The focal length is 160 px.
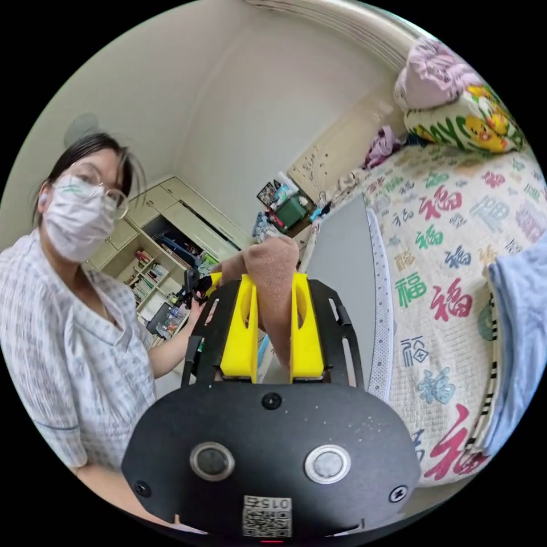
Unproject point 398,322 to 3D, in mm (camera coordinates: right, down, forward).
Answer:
(358, 125, 384)

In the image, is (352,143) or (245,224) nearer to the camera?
(352,143)

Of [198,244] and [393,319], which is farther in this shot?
[198,244]

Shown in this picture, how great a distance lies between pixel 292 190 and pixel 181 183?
255.2 cm

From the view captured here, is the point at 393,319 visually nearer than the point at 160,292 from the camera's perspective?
Yes

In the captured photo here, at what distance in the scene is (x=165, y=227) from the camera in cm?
256.6

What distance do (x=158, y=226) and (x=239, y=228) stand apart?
160.6cm

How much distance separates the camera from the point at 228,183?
260.7 cm

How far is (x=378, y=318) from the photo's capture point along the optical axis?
0.448m

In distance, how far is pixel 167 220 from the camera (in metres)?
2.511

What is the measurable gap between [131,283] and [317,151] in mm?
3554

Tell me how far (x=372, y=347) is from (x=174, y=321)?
2.554 meters

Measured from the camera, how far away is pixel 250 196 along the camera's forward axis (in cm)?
266.4

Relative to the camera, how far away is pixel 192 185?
9.368 feet

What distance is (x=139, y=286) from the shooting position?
2245 millimetres

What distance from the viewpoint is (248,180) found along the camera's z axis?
246.9 cm

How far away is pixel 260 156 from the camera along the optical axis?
2112mm

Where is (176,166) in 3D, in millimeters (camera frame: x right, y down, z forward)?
(-2135, -2402, 2587)

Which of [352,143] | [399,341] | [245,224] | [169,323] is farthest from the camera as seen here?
[245,224]

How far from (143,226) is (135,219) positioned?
215 mm

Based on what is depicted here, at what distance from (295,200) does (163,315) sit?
270.0 centimetres

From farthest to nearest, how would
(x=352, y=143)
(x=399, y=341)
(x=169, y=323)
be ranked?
1. (x=169, y=323)
2. (x=352, y=143)
3. (x=399, y=341)

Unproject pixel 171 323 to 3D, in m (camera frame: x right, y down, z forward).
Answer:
(-1.612, 0.683, 2.136)
